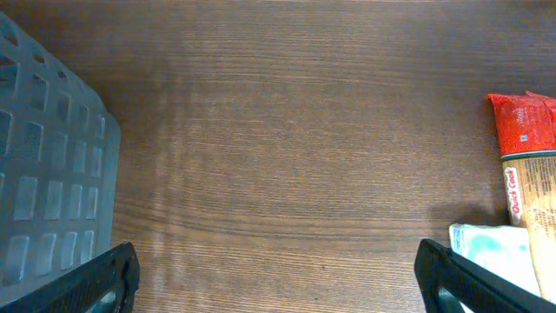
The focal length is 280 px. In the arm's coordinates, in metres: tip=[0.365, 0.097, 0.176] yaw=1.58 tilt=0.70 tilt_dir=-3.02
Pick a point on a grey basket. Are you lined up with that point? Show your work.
Grey basket: pixel (58, 126)
Going straight down, the gripper lands at: (296, 236)
Offset right in the picture ≈ -0.177 m
Offset up in the picture ≈ 0.082 m
Picture right, in the arm's axes = (cos(yaw), sin(yaw)) = (cos(1.58), sin(1.58)) = (-0.009, 1.000)
Picture up, in the arm's axes = (-sin(yaw), cos(yaw)) = (-1.000, -0.009)
Move = offset right × picture right + offset up × picture up = -0.177 × (-0.009, 1.000) + 0.082 × (-1.000, -0.009) = (-0.080, -0.178) m
Goal = tip + move = (0.365, 0.097) + (-0.080, -0.178) = (0.285, -0.081) m
Distance to move = √((-0.080)² + (-0.178)²) = 0.195 m
Lined up (within 0.02 m)? 0.195 ≥ 0.02, so no
